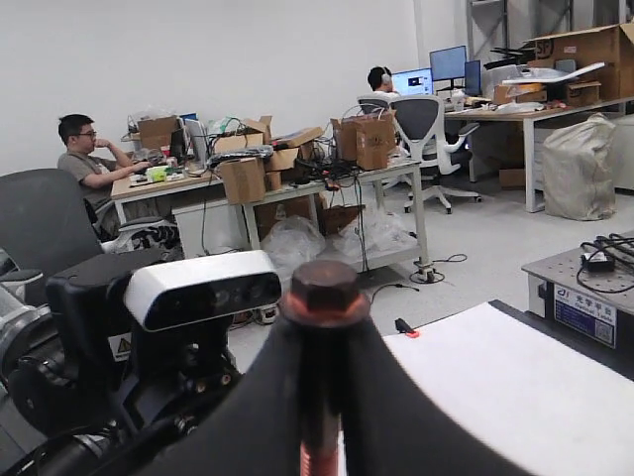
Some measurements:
Do you know how wide the box @ x=243, y=176 is (feet)? Just the number.
Answer: 0.6
